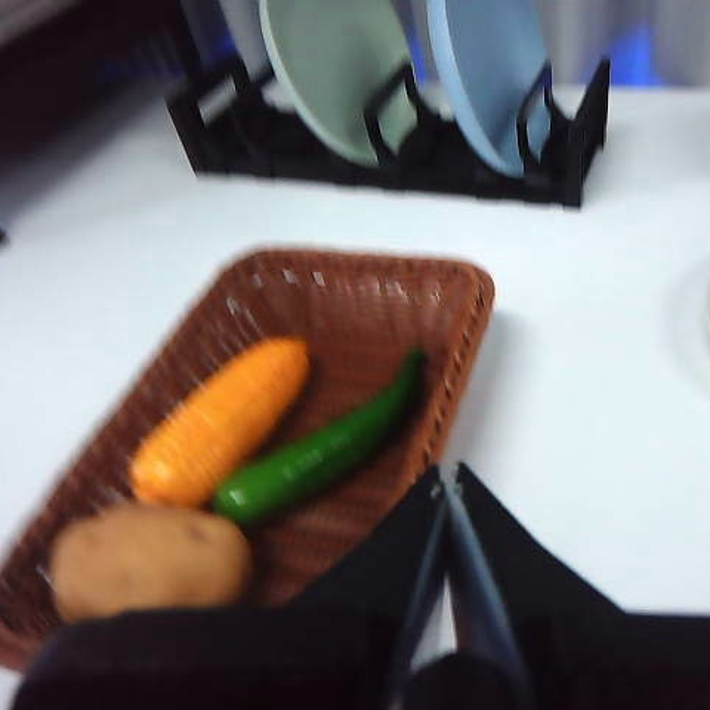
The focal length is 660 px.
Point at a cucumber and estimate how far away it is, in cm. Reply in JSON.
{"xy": [326, 451], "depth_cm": 37.1}
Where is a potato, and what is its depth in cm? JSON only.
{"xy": [148, 559], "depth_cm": 30.3}
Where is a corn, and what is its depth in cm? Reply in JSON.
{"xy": [218, 419], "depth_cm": 37.3}
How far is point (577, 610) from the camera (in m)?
0.08
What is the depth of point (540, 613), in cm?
7.8
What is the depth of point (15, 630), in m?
0.31
